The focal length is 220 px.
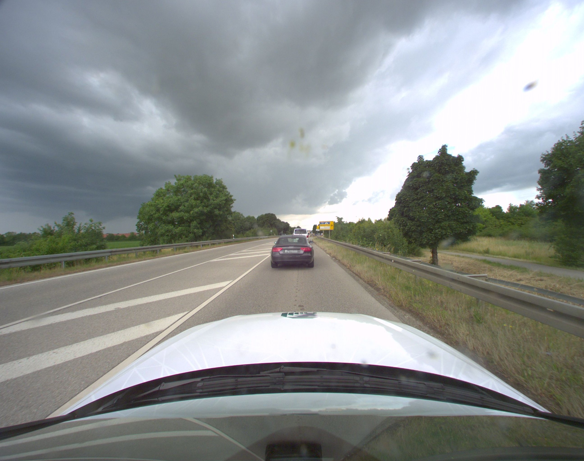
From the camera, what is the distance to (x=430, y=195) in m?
14.6

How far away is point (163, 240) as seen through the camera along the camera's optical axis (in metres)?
25.1

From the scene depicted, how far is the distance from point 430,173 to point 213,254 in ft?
53.2

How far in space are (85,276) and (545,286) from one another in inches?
711

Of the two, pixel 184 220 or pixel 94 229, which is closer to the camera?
pixel 94 229

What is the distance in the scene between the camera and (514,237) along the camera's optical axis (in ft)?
131

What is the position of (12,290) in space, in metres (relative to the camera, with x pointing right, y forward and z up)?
(-7.87, 6.06, -1.67)

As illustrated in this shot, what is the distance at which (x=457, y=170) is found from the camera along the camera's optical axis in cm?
1449

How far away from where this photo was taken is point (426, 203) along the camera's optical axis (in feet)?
48.2

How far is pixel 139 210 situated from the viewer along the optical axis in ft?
96.0

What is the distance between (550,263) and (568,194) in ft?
17.2

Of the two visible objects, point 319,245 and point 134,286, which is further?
point 319,245

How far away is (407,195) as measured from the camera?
15.6 meters

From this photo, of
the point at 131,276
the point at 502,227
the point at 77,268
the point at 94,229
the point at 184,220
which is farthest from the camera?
the point at 502,227

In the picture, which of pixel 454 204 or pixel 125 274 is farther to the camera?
pixel 454 204

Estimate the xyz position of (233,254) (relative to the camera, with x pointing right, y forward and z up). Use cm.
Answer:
(-441, 1550, -174)

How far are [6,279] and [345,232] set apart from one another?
2314 centimetres

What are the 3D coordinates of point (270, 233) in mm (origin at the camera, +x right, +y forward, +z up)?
(-8809, 75301, -1662)

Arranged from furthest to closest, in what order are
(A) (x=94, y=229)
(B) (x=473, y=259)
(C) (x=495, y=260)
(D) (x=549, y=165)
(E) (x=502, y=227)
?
(E) (x=502, y=227)
(B) (x=473, y=259)
(C) (x=495, y=260)
(D) (x=549, y=165)
(A) (x=94, y=229)

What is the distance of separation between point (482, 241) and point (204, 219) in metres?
45.1

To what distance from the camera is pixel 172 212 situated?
30.0 metres

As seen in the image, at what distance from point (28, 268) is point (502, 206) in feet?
318

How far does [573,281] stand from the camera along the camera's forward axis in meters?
8.83
